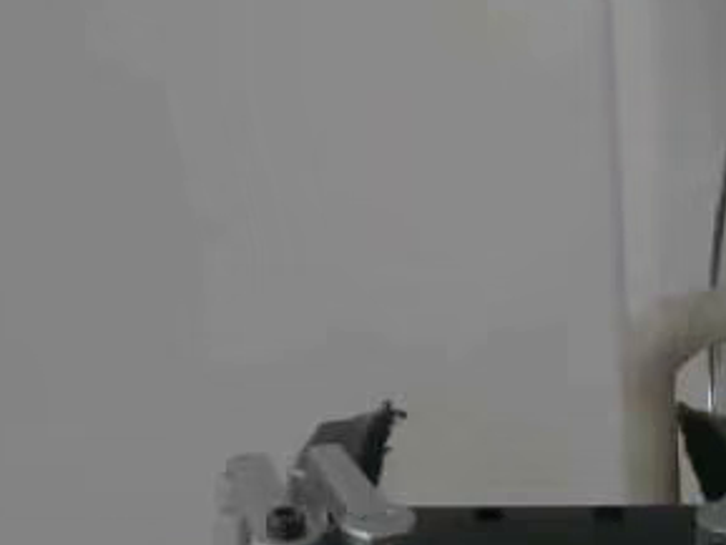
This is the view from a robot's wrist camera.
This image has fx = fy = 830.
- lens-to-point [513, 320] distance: 0.53 m
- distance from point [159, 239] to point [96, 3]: 0.15 m
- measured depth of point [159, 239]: 0.55 m
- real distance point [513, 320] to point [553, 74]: 0.16 m
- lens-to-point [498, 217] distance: 0.53 m
